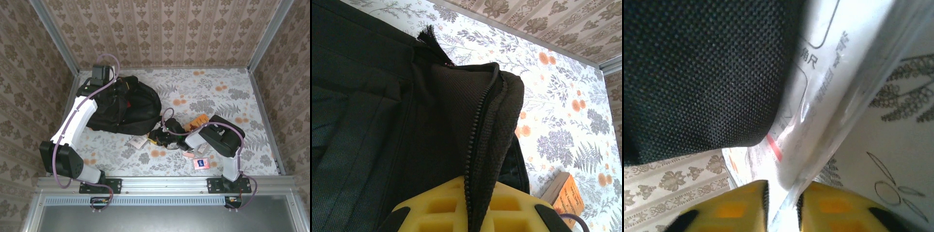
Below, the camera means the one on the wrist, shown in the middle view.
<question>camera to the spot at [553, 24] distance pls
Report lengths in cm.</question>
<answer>53.3</answer>
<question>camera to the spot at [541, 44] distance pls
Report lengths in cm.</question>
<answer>58.3</answer>
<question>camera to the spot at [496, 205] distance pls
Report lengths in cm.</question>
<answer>7.3</answer>
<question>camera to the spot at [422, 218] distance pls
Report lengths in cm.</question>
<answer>6.1</answer>
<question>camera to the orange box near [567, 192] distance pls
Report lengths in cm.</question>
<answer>44.0</answer>
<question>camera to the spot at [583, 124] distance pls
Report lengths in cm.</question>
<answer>58.5</answer>
